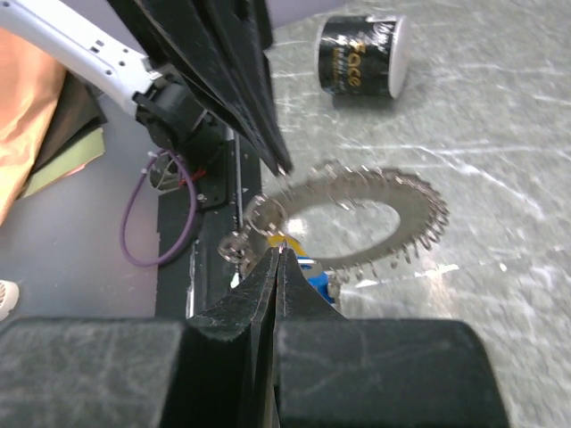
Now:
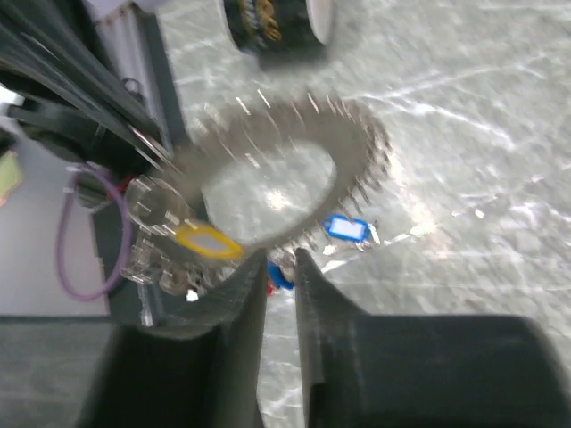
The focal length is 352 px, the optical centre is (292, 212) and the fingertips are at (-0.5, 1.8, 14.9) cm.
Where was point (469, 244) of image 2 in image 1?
[489, 291]
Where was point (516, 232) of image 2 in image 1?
[532, 289]
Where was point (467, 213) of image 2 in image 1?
[492, 264]
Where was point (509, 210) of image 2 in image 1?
[530, 270]
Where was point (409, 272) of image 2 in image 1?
[431, 303]
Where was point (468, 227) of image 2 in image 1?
[491, 276]
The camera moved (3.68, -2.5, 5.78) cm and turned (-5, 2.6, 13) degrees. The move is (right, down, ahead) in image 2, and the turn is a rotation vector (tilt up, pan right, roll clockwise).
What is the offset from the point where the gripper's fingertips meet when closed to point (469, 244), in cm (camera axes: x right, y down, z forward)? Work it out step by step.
In image 1: (489, 291)
Lens distortion: small
Without the rotation = (489, 291) rotated by (5, -2.6, -13) degrees = (476, 215)
Disparity in y = 215 - 244 = -29 px
Pixels from centre = 215 - 212 = 3 px
Depth = (focal length · move down - pixels from centre · move ahead) / disparity = (352 · (-2.5) - 3 · 5.78) / (-29) = (-880 - 17.34) / (-29) = -897.34 / (-29) = 30.9 cm
Right of the camera ≈ 15.7 cm
Down from the camera ≈ 2.9 cm
Offset = (right, down, depth) - fingertips = (15.7, 2.9, 30.9) - (-0.5, 1.8, 14.9) = (16.2, 1.1, 16.0) cm
Between the fingers? no
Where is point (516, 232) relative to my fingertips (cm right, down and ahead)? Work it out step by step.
In image 1: (532, 289)
Lens distortion: small
Without the rotation = (532, 289) rotated by (5, -2.6, -13) degrees = (515, 204)
Disparity in y = 204 - 232 = -28 px
Pixels from centre = 204 - 212 = -8 px
Depth = (focal length · move down - pixels from centre · move ahead) / disparity = (352 · (-2.5) - (-8) · 5.78) / (-28) = (-880 - (-46.24)) / (-28) = -833.76 / (-28) = 29.8 cm
Right of the camera ≈ 19.2 cm
Down from the camera ≈ 1.7 cm
Offset = (right, down, depth) - fingertips = (19.2, 1.7, 29.8) - (-0.5, 1.8, 14.9) = (19.7, -0.1, 14.9) cm
Between the fingers? no
